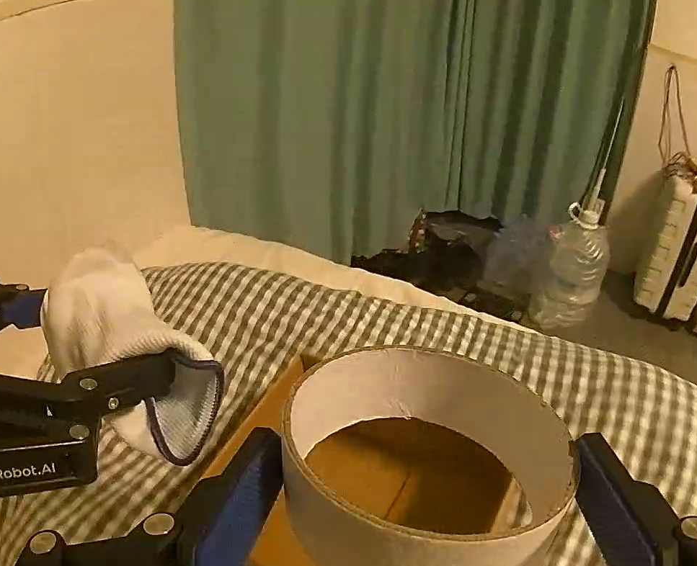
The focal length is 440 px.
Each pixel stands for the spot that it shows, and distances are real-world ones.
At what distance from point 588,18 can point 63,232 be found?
7.010 ft

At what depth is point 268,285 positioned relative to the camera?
1.799 feet

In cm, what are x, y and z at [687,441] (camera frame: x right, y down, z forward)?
(31.4, 14.7, 30.8)

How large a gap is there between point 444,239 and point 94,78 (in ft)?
5.578

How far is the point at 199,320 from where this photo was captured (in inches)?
20.12

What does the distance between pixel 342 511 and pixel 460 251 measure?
1952mm

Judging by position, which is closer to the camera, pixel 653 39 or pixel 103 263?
pixel 103 263

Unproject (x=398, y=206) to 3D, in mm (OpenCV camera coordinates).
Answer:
(211, -336, 1920)

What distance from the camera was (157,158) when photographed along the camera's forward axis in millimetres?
836

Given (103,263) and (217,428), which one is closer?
(103,263)

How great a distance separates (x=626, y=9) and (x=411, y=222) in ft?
4.882

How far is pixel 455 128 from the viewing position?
83.46 inches

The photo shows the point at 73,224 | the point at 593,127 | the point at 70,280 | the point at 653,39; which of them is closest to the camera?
the point at 70,280

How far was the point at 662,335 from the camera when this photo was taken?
4.992ft

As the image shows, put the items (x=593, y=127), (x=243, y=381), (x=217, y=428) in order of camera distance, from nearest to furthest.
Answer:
(x=217, y=428), (x=243, y=381), (x=593, y=127)

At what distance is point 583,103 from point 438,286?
114.1 centimetres

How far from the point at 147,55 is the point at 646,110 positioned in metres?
1.938

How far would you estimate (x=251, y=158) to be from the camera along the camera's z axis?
1.173 metres

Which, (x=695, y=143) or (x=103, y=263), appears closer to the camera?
(x=103, y=263)

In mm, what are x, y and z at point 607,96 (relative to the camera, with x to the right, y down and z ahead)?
(1165, -910, 1696)

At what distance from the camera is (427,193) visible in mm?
2232

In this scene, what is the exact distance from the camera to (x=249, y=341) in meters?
0.512

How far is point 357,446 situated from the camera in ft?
1.436
